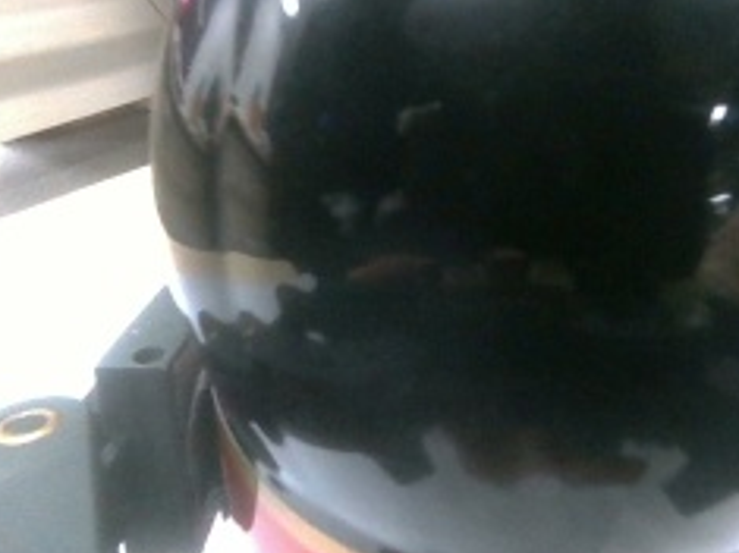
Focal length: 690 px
Prompt: Pixel (152,7): more than 2.7 meters from the lens or not?
Response: no

Prompt: From pixel (29,180), how far is pixel (136,58) in metres? Number only.
Response: 0.37

Prompt: So how far away from us is pixel (448,136) in this picture in metres? Number only.
Response: 0.04

